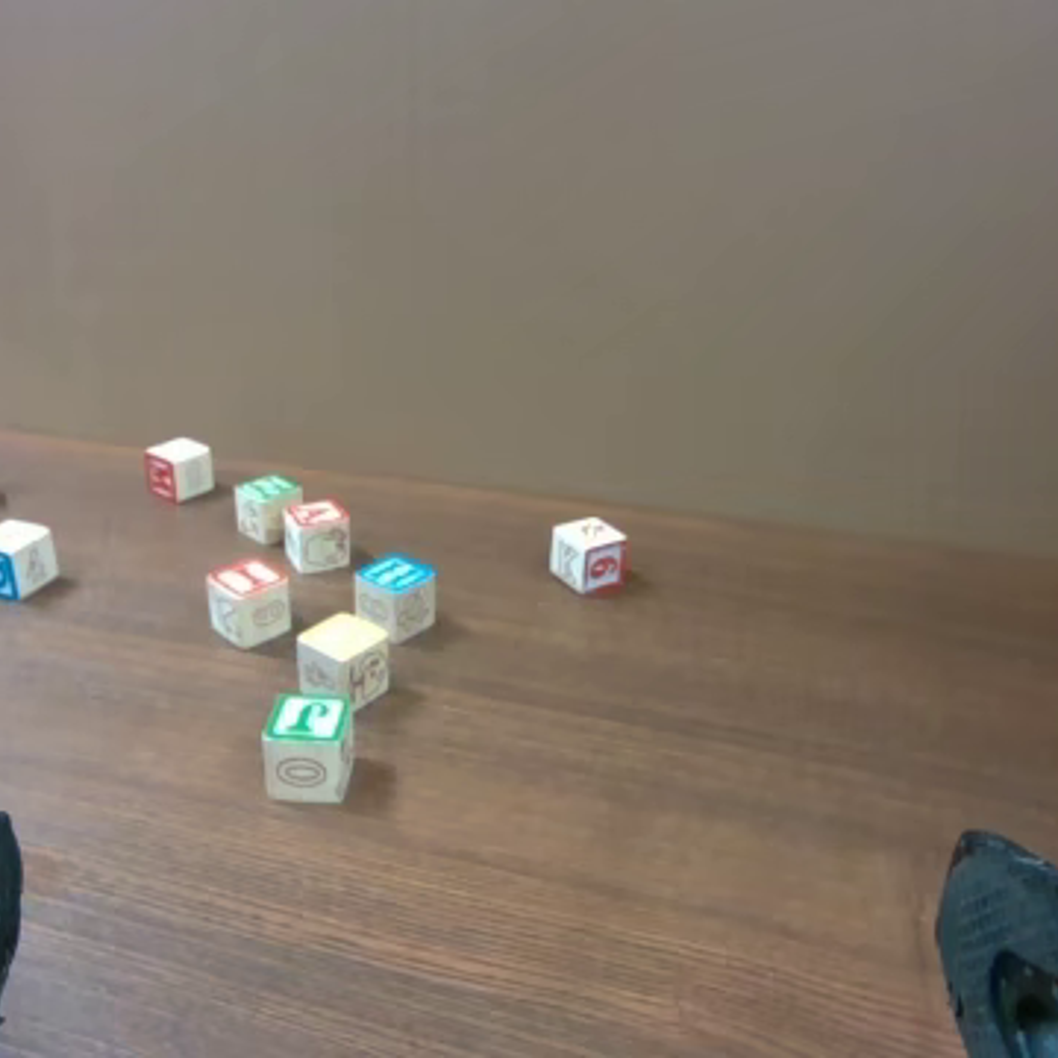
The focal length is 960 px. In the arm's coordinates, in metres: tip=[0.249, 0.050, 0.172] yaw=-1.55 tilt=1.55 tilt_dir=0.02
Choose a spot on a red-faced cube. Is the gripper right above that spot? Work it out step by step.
Red-faced cube: at (586, 542)
Where the gripper would land: below the image
Gap right in the image ≈ 0.059 m
Gap up in the image ≈ 0.394 m
Image right, in the arm's axes = (cos(yaw), sin(yaw)) = (cos(-1.55), sin(-1.55)) = (0.021, -1.000)
Image up, in the arm's axes = (-sin(yaw), cos(yaw)) = (1.000, 0.021)
Move = gap right · image right + gap up · image up = 0.059 · (0.021, -1.000) + 0.394 · (1.000, 0.021) = (0.395, -0.051) m
Goal = tip + move = (0.249, 0.050) + (0.395, -0.051) = (0.644, -0.001) m
Length of the move = √(0.395² + (-0.051)²) = 0.398 m
Lined up (within 0.02 m)? 0.398 ≥ 0.02, so no
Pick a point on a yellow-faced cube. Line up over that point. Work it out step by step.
Yellow-faced cube: at (345, 645)
Where the gripper would land: below the image
Gap right in the image ≈ -0.056 m
Gap up in the image ≈ 0.282 m
Image right, in the arm's axes = (cos(yaw), sin(yaw)) = (cos(-1.55), sin(-1.55)) = (0.021, -1.000)
Image up, in the arm's axes = (-sin(yaw), cos(yaw)) = (1.000, 0.021)
Move = gap right · image right + gap up · image up = -0.056 · (0.021, -1.000) + 0.282 · (1.000, 0.021) = (0.281, 0.062) m
Goal = tip + move = (0.249, 0.050) + (0.281, 0.062) = (0.530, 0.112) m
Length of the move = √(0.281² + 0.062²) = 0.288 m
Lined up to begin with (within 0.02 m)? 0.288 ≥ 0.02, so no
